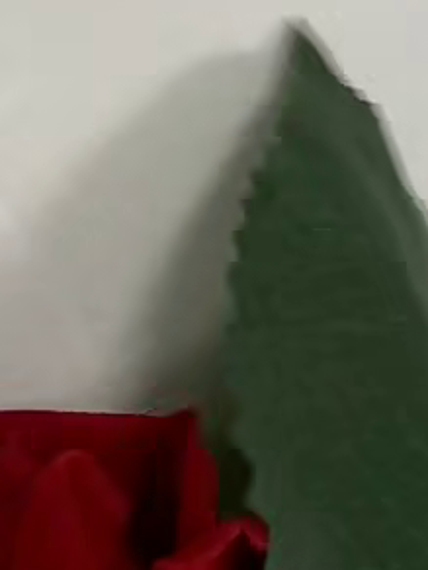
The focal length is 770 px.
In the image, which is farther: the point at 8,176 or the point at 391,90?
the point at 391,90

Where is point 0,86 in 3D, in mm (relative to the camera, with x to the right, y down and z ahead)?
(-27, -25, 97)

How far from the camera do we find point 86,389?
0.11 meters

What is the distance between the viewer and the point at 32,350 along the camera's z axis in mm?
103

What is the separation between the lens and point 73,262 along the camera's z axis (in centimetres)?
10.5

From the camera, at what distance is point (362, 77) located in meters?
0.13

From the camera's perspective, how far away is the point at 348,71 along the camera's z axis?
13.1cm

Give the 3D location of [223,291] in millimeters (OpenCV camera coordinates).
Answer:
(1, 1, 120)

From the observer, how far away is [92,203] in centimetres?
10.6

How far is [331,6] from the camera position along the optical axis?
12.7cm

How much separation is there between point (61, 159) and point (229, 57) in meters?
0.03

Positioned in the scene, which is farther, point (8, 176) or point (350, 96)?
point (350, 96)

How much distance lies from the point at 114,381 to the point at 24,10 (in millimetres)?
51

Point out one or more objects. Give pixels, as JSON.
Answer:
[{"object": "dark leaf", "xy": [362, 428]}]

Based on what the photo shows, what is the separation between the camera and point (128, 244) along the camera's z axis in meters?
0.11

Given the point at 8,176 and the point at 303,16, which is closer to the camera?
the point at 8,176

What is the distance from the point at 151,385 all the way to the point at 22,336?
0.02 meters
